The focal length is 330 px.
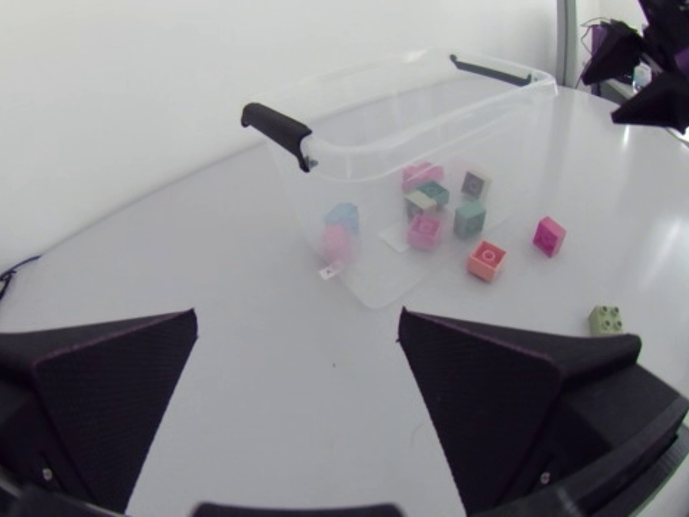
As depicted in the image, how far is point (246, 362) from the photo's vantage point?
28.0 cm

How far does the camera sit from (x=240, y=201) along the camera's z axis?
467 mm

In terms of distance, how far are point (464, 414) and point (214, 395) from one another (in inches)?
9.81

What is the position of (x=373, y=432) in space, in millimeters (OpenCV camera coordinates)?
(27, 134, 226)

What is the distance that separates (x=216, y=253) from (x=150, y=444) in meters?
0.350

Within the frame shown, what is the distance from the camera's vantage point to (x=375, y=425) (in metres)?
0.230

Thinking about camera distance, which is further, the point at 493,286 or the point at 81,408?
the point at 493,286

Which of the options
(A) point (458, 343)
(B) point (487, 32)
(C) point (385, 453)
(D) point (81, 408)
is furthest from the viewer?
(B) point (487, 32)

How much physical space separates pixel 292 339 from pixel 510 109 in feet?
0.890

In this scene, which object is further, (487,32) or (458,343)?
(487,32)

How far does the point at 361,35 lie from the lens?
0.581 metres

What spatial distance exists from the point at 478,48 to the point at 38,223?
1216 mm

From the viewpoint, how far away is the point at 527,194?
0.400 meters

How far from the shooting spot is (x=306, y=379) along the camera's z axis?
265mm

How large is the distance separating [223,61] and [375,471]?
2.041ft

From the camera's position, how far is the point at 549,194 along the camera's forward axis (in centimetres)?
39.4

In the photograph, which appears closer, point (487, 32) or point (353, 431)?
point (353, 431)

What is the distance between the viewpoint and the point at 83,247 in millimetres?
443

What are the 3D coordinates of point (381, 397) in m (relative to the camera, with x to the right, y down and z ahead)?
(0.032, 0.112, 0.247)

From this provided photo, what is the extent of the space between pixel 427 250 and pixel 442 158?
9.9 cm

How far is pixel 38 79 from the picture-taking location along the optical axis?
11.36 inches

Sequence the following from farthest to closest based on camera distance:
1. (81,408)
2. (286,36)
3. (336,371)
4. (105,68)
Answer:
(286,36)
(105,68)
(336,371)
(81,408)

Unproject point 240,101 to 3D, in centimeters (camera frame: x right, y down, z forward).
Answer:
(-18.9, -29.5, 53.7)
